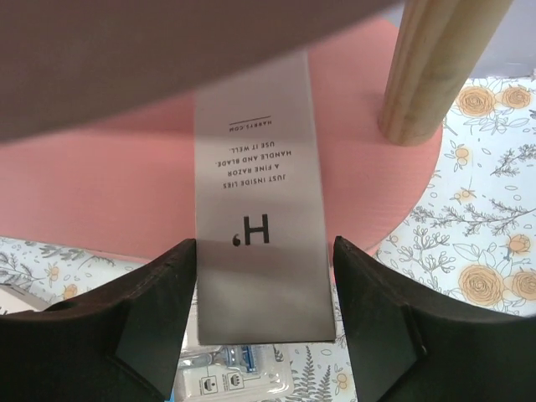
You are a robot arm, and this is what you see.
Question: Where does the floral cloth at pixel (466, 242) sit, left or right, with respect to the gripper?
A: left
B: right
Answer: B

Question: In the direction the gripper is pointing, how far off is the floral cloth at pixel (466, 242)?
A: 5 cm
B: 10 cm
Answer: B

